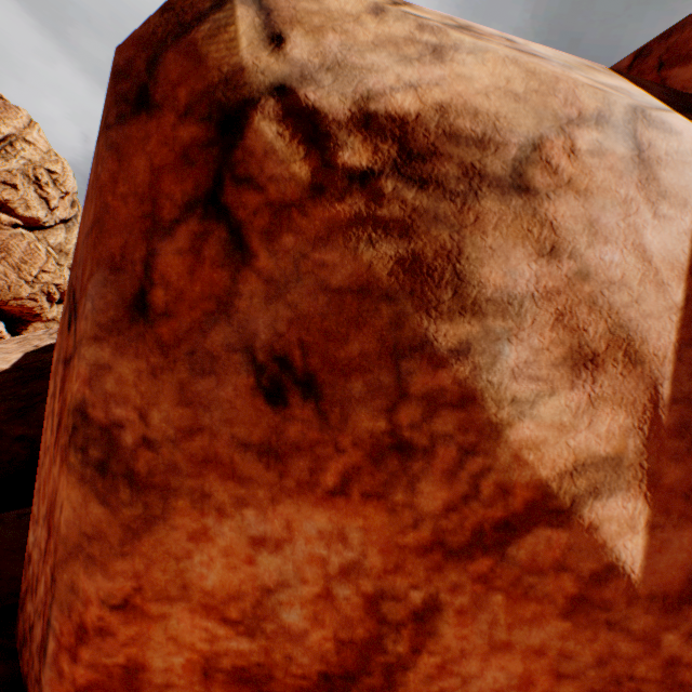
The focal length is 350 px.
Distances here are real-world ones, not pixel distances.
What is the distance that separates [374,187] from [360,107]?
19.7 inches

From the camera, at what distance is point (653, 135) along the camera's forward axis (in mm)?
2385

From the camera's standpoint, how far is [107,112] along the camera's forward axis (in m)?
2.36

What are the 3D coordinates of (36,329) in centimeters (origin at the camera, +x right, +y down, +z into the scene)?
(-4085, -221, 4562)

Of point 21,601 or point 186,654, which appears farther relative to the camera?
point 21,601

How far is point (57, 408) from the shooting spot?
3.40 meters

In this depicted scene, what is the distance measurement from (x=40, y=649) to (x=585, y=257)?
552 centimetres

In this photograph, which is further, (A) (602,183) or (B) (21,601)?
(B) (21,601)

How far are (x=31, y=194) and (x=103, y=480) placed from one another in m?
55.5

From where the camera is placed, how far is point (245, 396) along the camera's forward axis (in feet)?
6.95

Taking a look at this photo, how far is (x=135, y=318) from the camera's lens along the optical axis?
2.27 meters

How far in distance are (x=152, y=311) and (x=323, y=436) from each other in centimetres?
134

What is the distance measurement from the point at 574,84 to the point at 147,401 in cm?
361

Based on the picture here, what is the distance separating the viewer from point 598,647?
2.10m

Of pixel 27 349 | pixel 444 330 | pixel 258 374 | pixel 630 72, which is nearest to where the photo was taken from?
pixel 444 330

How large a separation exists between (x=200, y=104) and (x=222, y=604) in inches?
126

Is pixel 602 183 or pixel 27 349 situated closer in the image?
pixel 602 183

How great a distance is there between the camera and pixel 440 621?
2.20 m

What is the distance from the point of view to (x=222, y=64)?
2014 mm

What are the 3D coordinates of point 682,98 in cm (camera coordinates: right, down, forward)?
(376, -276, 387)

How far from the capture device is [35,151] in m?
40.9

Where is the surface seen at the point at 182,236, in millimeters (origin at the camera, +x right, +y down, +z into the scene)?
(-991, -664, 2094)

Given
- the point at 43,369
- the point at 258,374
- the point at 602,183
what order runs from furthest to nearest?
the point at 43,369 > the point at 602,183 > the point at 258,374
